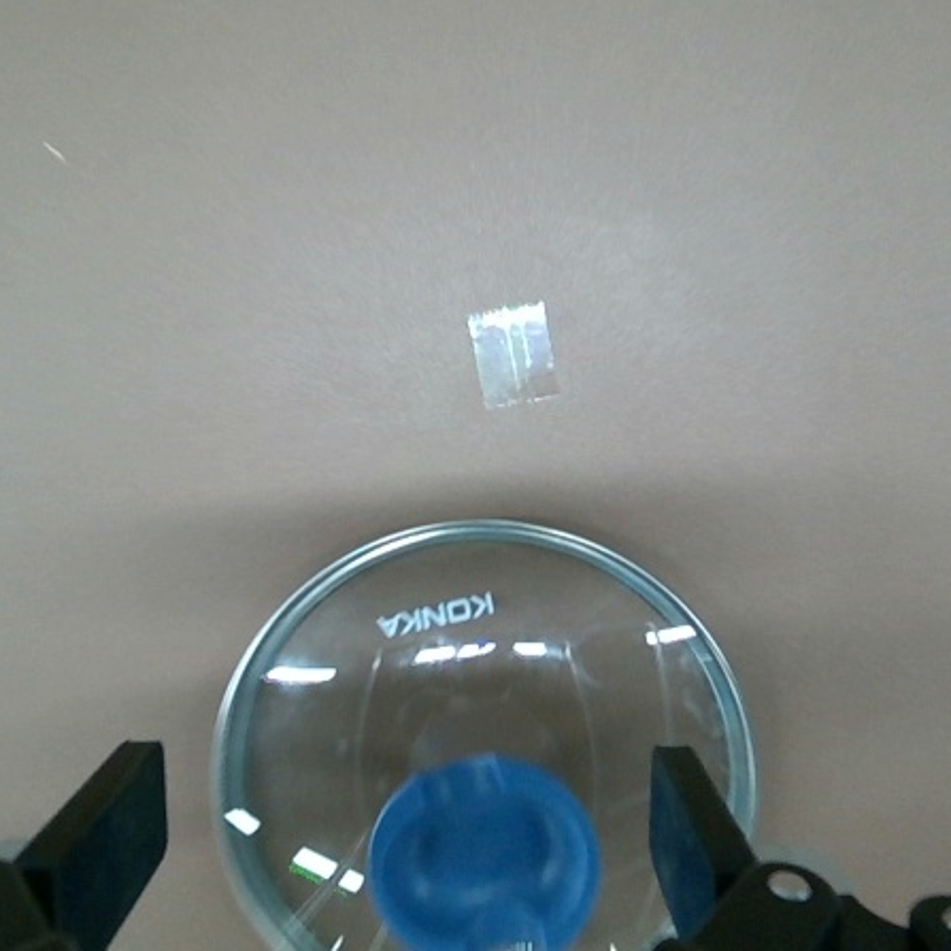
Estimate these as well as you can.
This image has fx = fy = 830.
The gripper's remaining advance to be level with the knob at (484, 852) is 7.0 cm.
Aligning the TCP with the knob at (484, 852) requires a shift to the right.
